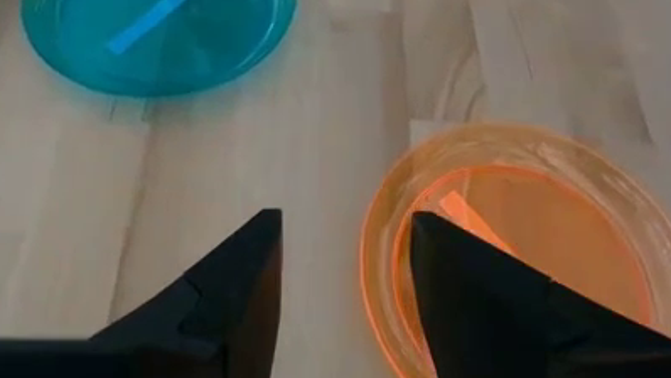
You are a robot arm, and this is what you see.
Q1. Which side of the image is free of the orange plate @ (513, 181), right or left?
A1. left

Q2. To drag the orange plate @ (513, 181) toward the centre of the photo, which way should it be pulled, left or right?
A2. left

